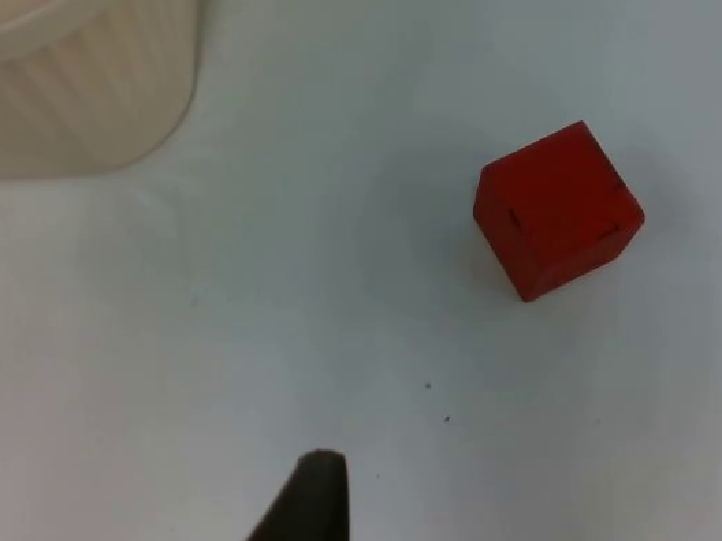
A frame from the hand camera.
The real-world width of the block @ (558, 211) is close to 67 mm.
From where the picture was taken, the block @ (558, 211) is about 337 mm away.
